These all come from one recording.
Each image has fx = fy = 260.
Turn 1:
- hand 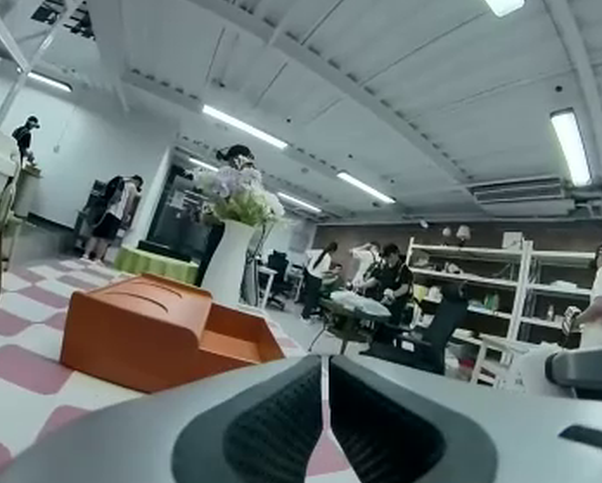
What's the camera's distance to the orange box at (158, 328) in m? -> Approx. 0.24 m.
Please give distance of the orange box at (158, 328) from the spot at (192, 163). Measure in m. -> Approx. 5.42 m.
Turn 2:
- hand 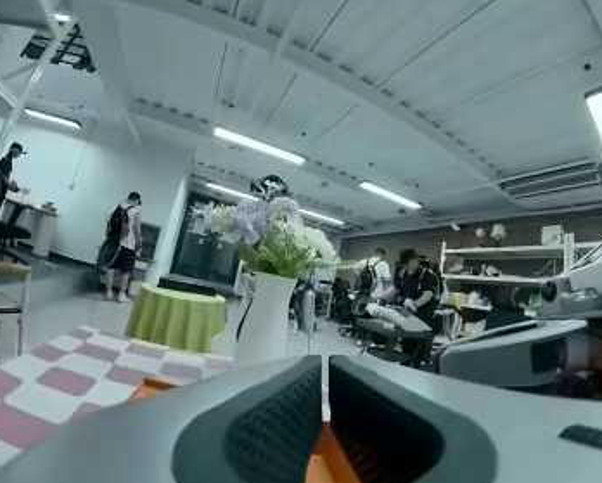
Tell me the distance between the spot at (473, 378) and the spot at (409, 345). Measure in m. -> Approx. 2.92 m.
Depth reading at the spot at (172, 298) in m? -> Approx. 1.50 m.
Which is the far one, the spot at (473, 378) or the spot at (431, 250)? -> The spot at (431, 250).
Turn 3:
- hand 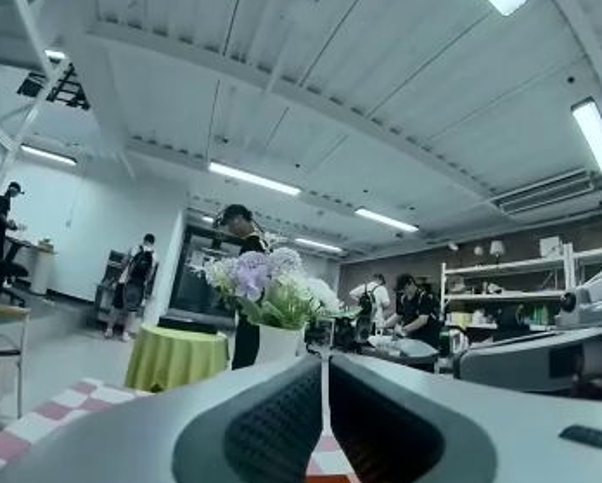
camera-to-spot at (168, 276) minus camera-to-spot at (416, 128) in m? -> Approx. 1.90 m.
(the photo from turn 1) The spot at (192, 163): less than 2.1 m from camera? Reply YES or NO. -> NO.
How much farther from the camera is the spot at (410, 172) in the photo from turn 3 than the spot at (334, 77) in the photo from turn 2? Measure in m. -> 1.12 m.
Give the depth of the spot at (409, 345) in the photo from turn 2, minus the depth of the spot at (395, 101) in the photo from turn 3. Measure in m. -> 0.49 m.
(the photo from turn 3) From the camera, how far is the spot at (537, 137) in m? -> Approx. 2.00 m.
